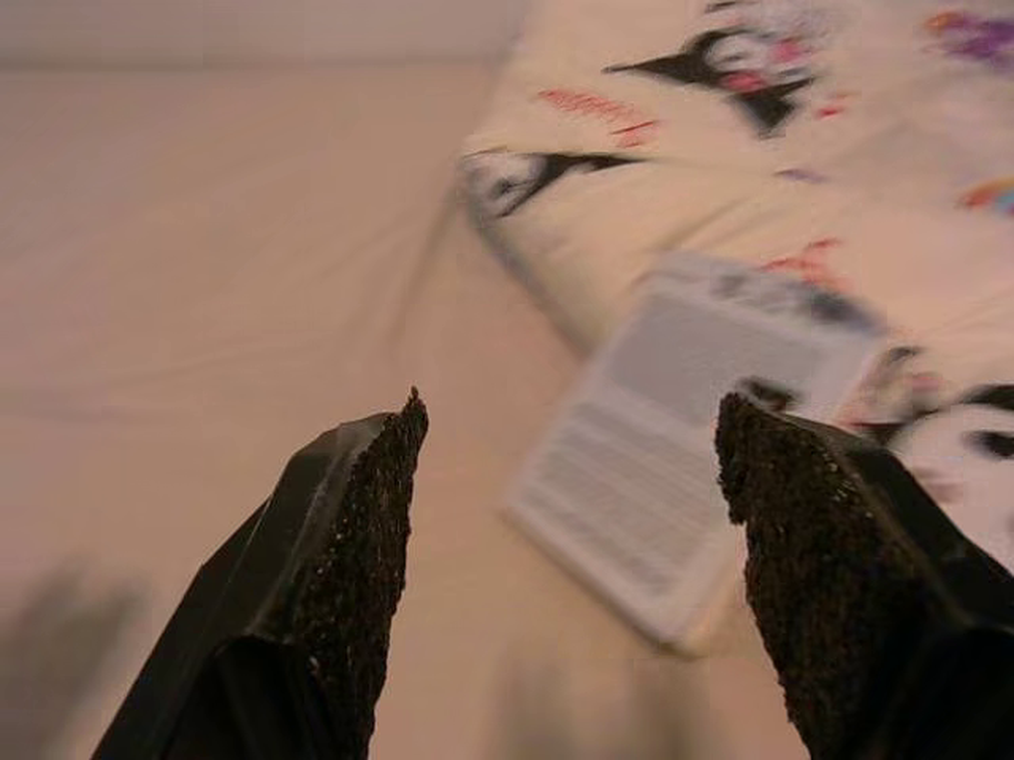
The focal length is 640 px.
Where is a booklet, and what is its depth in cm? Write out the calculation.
Location: (618, 494)
Opposite edges: (595, 588), (782, 275)
Span in the image = √((782 - 595)² + (588 - 275)²) = 365 px
Real span ≈ 19.4 cm
Distance from the camera = focal length · real span / span in the image = 640 · 19.4 / 365 = 34.0 cm
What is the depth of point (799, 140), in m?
0.571
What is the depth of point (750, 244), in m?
0.392
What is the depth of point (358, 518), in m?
0.074
